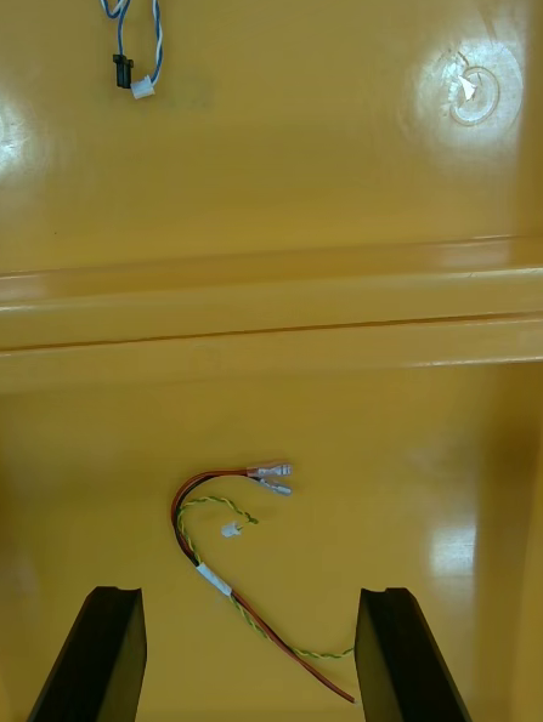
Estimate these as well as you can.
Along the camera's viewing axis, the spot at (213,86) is 19 centimetres out.
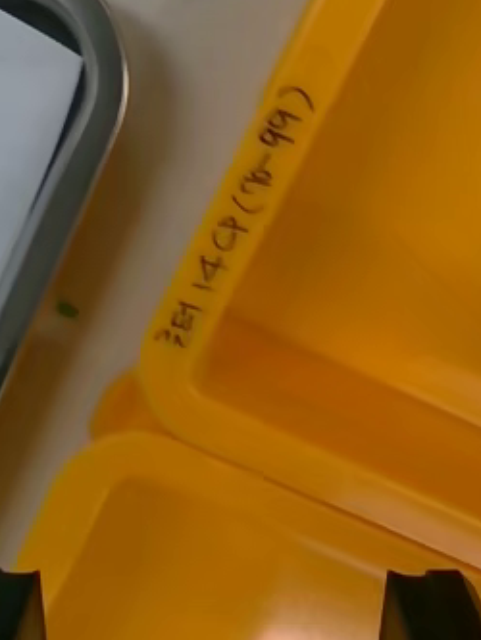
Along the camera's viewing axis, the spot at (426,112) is 25 centimetres out.
